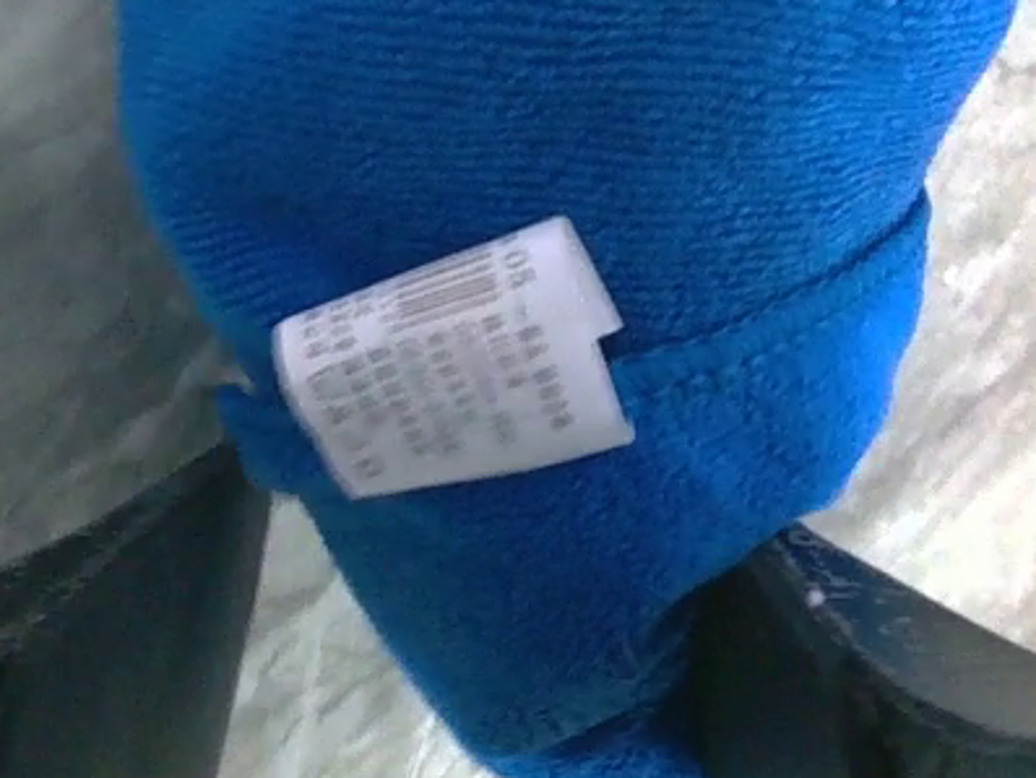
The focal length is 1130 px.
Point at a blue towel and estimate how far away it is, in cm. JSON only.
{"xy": [649, 35], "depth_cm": 8.5}
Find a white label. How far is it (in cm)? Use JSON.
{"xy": [441, 373], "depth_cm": 9.6}
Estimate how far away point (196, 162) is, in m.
0.098
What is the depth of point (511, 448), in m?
0.100
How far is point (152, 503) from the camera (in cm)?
11.4
